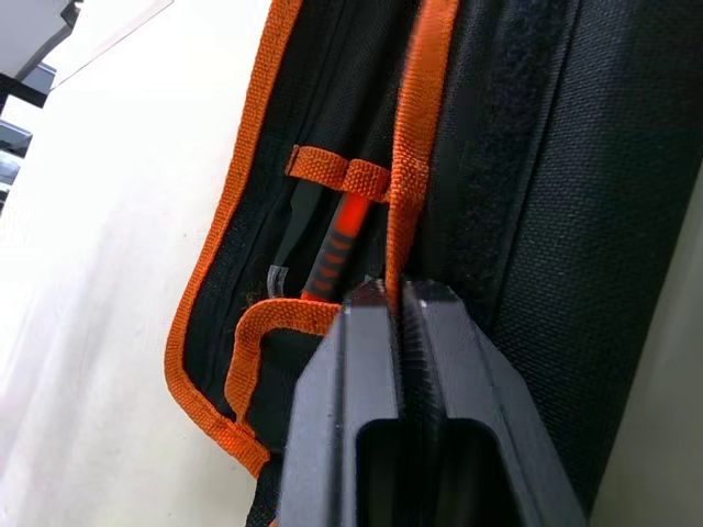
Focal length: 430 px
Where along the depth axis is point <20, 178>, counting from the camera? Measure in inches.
approx. 17.7 inches

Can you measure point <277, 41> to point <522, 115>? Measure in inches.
approx. 3.3 inches

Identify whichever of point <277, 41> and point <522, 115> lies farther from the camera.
point <277, 41>

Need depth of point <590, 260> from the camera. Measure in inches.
approx. 3.2 inches

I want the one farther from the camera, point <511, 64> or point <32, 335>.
point <32, 335>

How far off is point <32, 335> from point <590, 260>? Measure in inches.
approx. 13.1 inches

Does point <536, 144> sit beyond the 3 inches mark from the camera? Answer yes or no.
yes

